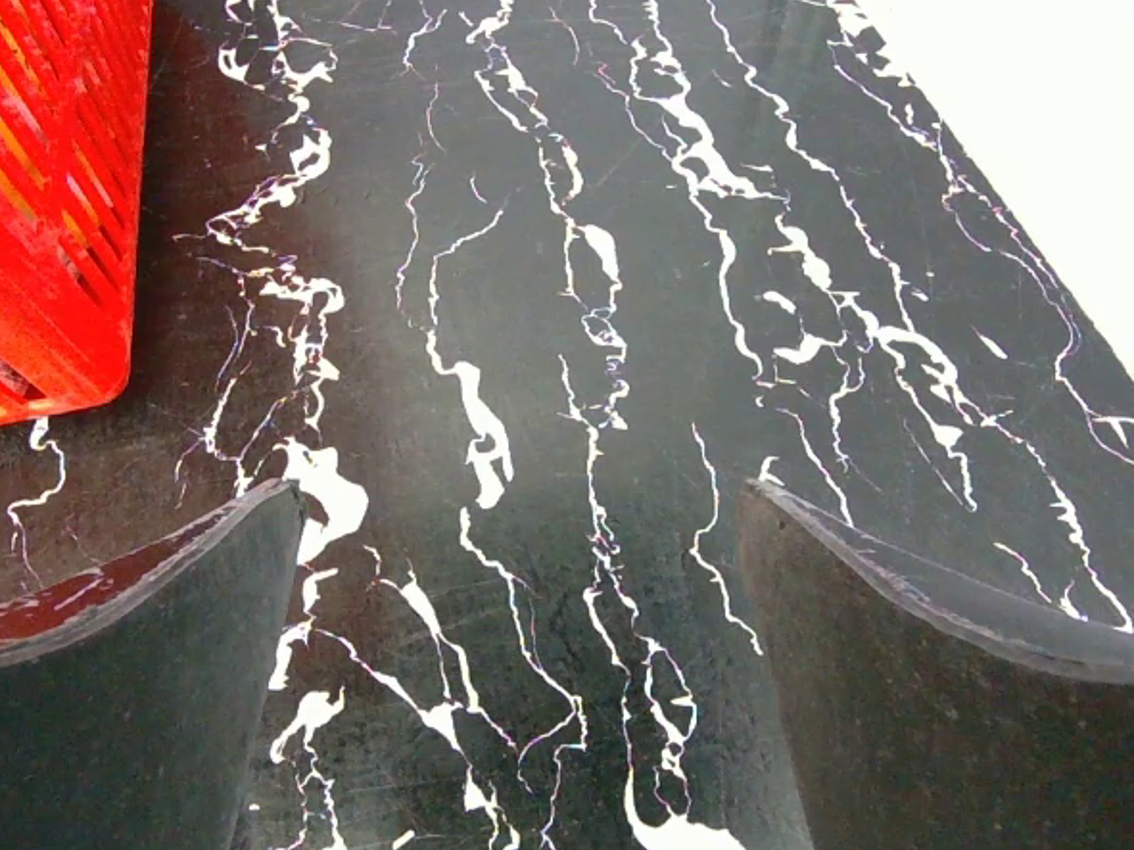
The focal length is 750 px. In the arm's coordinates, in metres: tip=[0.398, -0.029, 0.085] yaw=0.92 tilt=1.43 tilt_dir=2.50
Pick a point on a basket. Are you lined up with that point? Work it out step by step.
Basket: pixel (27, 29)
Where the gripper would land if lowered straight down: (537, 613)
Error right in the picture ≈ -0.135 m
Error up in the picture ≈ 0.136 m
Picture right, in the arm's axes = (cos(yaw), sin(yaw)) = (cos(0.92), sin(0.92)) = (0.606, 0.796)
Picture up, in the arm's axes = (-sin(yaw), cos(yaw)) = (-0.796, 0.606)
Move = error right × picture right + error up × picture up = -0.135 × (0.606, 0.796) + 0.136 × (-0.796, 0.606) = (-0.190, -0.025) m
Target = tip + move = (0.398, -0.029) + (-0.190, -0.025) = (0.208, -0.054) m
Length of the move = √((-0.190)² + (-0.025)²) = 0.192 m
Lined up (within 0.02 m)? 0.192 ≥ 0.02, so no
